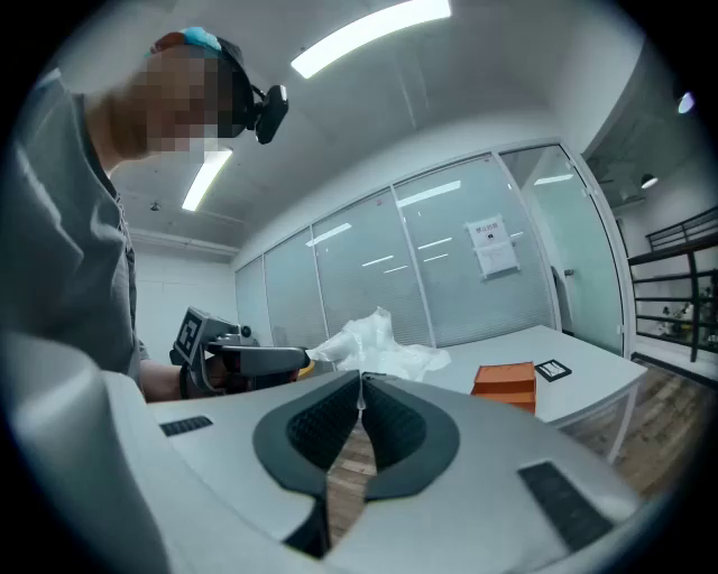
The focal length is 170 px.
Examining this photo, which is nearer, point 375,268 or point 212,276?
point 375,268

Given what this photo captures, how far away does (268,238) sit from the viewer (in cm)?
251.9

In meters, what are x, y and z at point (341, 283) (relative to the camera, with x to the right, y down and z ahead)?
(-0.191, -0.014, 1.821)

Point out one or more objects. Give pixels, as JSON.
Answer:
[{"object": "sheet", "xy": [370, 342]}]

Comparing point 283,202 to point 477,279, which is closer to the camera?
point 477,279

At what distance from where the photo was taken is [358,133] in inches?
71.99

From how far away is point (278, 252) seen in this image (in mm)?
2367

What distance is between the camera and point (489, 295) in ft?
3.887

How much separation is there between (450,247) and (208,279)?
13.011 ft

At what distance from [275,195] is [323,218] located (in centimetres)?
133.6

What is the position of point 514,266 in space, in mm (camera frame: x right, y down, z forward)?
(1256, -147, 1087)

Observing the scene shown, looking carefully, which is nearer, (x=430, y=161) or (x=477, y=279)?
(x=477, y=279)

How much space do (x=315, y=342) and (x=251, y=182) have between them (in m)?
2.875

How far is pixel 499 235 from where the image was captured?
45.02 inches

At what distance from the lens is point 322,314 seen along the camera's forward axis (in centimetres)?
191.6

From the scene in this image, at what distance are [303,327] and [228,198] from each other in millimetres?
2849

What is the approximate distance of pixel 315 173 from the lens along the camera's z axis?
2131mm

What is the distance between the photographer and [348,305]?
176.8 cm
